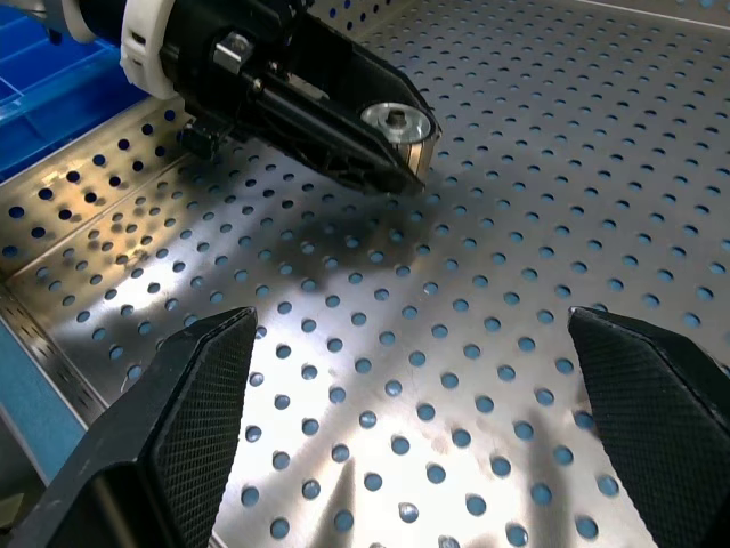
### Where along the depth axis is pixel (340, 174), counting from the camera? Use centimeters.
17.2 cm

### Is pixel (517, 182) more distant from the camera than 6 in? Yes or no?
Yes

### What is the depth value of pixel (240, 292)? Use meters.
0.207 m

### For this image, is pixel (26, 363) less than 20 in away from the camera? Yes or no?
Yes

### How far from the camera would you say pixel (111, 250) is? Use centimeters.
23.2 cm

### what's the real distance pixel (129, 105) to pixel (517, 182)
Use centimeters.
21.3 cm

